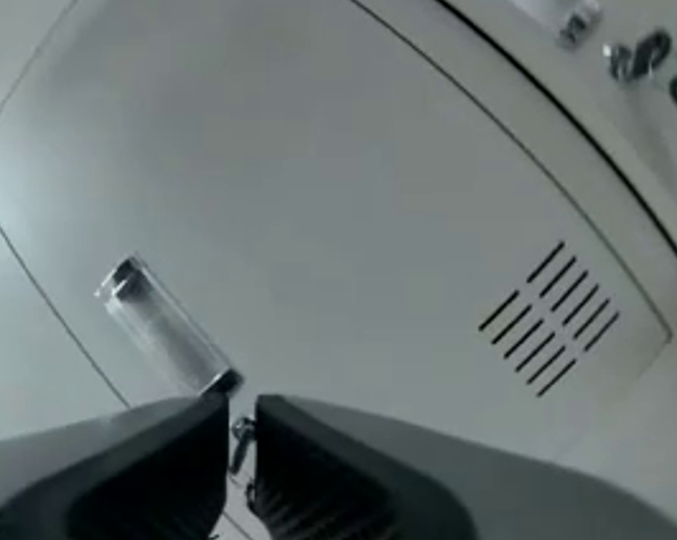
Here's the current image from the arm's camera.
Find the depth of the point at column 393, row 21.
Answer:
19.4 centimetres
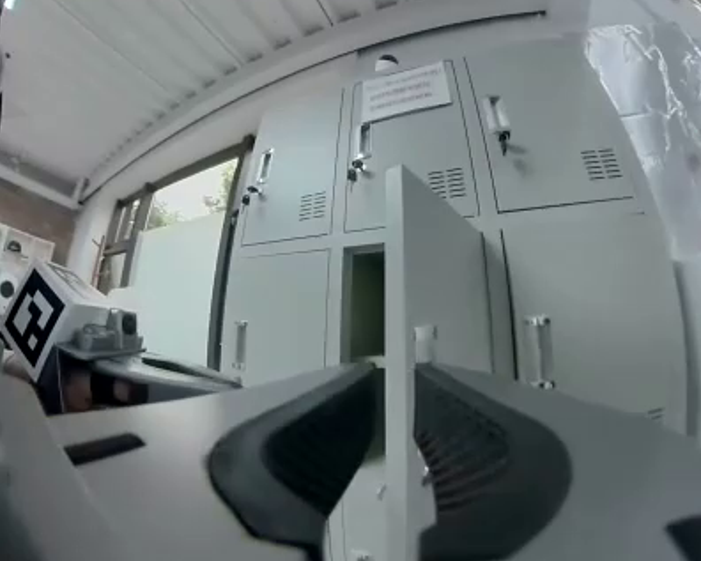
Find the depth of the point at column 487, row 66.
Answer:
43.8 centimetres
